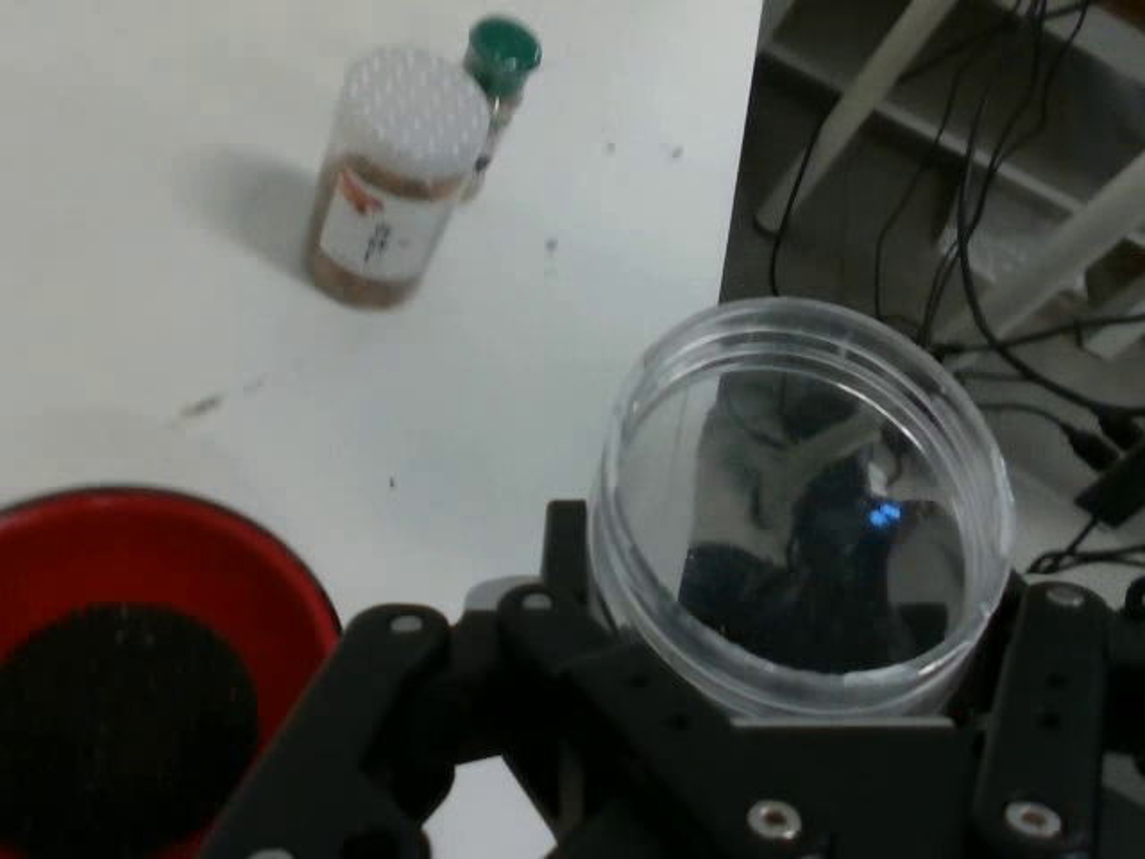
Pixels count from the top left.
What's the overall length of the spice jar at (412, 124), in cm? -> About 12.5 cm
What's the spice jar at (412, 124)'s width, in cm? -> About 5.8 cm
